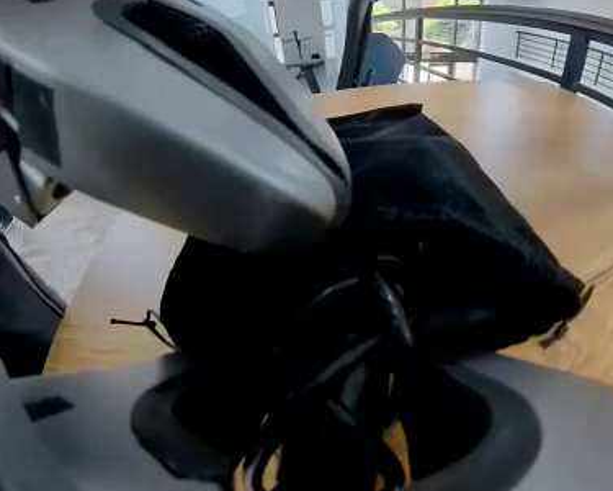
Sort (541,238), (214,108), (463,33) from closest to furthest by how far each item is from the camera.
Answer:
(214,108) → (541,238) → (463,33)

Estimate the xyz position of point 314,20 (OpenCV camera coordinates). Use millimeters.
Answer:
(33, -4179, 3505)

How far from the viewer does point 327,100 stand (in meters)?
0.428

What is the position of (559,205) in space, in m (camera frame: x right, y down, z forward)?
(0.234, -0.030, 0.157)

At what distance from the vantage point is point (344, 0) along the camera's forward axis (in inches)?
85.19

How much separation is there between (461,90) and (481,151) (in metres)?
0.288

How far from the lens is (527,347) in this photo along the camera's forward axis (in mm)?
104

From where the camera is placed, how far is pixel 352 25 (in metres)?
0.598

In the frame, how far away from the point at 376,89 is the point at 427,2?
6.320 metres

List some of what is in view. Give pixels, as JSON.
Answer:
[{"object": "bag", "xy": [471, 208]}, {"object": "black hair dryer", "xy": [306, 324]}]

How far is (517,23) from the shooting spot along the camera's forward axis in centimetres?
50.1

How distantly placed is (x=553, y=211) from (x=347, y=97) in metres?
0.411

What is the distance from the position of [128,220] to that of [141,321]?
0.151 meters

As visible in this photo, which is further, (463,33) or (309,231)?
(463,33)

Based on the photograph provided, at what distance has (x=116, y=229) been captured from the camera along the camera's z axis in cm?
25.0

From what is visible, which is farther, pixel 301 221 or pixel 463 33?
pixel 463 33

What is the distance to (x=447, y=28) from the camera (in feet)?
12.168

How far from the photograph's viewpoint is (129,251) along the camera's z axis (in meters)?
0.220
